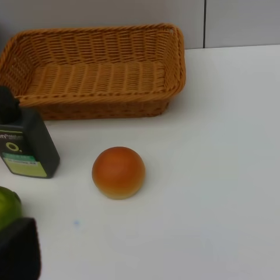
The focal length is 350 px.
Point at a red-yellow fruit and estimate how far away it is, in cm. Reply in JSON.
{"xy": [118, 172], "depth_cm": 41.8}
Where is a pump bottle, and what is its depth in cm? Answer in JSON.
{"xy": [20, 137], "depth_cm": 40.8}
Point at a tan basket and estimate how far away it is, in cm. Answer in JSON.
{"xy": [93, 70], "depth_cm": 63.3}
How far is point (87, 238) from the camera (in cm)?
41.0
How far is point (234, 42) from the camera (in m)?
0.66
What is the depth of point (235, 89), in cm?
58.1
